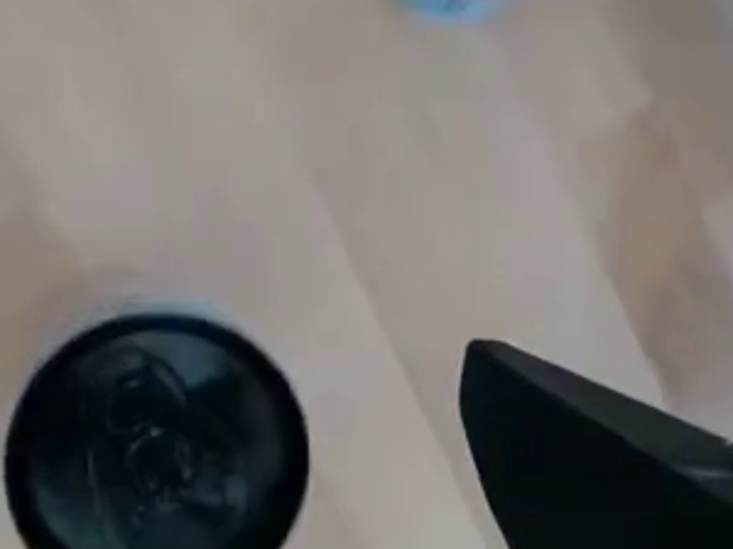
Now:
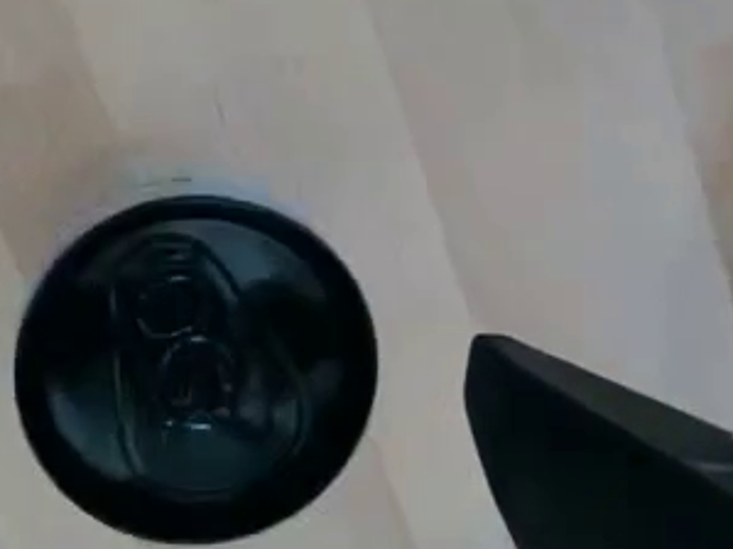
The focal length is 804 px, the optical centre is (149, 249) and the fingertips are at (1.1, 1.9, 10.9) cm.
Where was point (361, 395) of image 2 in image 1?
[299, 469]
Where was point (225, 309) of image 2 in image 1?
[177, 406]
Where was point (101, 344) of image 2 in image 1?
[76, 444]
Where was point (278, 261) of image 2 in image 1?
[217, 362]
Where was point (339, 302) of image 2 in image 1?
[273, 393]
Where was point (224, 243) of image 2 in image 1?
[171, 351]
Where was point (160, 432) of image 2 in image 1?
[130, 515]
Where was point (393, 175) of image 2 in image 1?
[322, 275]
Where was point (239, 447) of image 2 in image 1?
[197, 523]
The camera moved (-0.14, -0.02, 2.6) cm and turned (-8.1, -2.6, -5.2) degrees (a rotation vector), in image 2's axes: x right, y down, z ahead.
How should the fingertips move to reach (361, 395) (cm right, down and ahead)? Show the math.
Match in image 1: (299, 469)
Lens distortion: small
Corrected for the turn = (299, 469) rotated by (8.1, 2.6, 5.2) degrees = (317, 366)
Shift in x = 317 - 361 = -44 px
Pixels from centre = 317 - 149 = 168 px
Depth = (focal length * move right - pixels from centre * move ahead) / shift = (804 * (-0.14) - 168 * 2.6) / (-44) = (-112.56 - 436.8) / (-44) = -549.36 / (-44) = 12.5 cm
Right of the camera = (x - centre x) * depth / focal length = (361 - 149) * 12.5 / 804 = 3.3 cm
Down from the camera = (y - centre y) * depth / focal length = (395 - 249) * 12.5 / 804 = 2.3 cm
Offset = (right, down, depth) - fingertips = (3.3, 2.3, 12.5) - (1.1, 1.9, 10.9) = (2.2, 0.4, 1.6) cm
Would the fingertips close on that exact spot? maybe
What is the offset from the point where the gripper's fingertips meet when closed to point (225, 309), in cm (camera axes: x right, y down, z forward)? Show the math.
Match in image 1: (177, 406)
Lens distortion: small
Corrected for the turn = (177, 406) rotated by (8.1, 2.6, 5.2) degrees = (204, 294)
Shift in x = 204 - 225 = -21 px
Pixels from centre = 204 - 149 = 55 px
Depth = (focal length * move right - pixels from centre * move ahead) / shift = (804 * (-0.14) - 55 * 2.6) / (-21) = (-112.56 - 143) / (-21) = -255.56 / (-21) = 12.2 cm
Right of the camera = (x - centre x) * depth / focal length = (225 - 149) * 12.2 / 804 = 1.2 cm
Down from the camera = (y - centre y) * depth / focal length = (309 - 249) * 12.2 / 804 = 0.9 cm
Offset = (right, down, depth) - fingertips = (1.2, 0.9, 12.2) - (1.1, 1.9, 10.9) = (0.1, -1.0, 1.3) cm
Would the fingertips close on that exact spot? no
